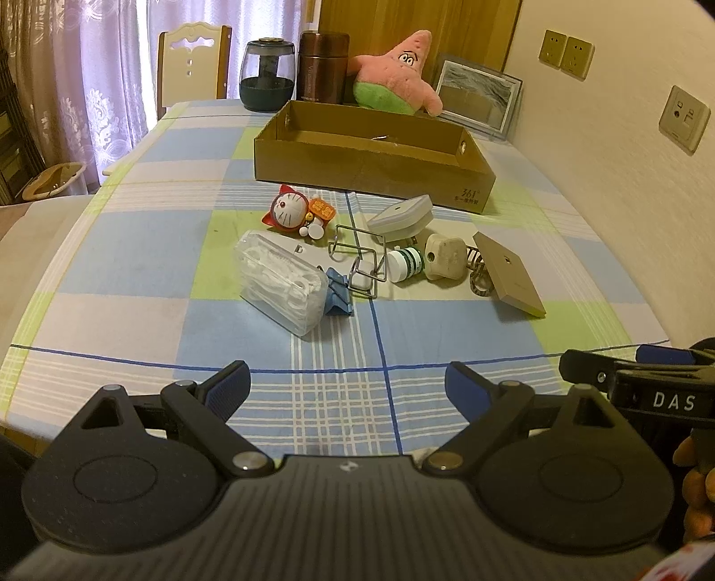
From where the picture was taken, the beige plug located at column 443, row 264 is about 32 centimeters away.
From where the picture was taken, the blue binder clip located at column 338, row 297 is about 30 centimeters away.
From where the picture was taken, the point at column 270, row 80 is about 62 centimeters away.
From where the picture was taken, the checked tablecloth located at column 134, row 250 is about 32 centimeters away.
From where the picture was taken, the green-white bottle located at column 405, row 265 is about 32 centimeters away.
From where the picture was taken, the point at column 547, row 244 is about 43 centimeters away.
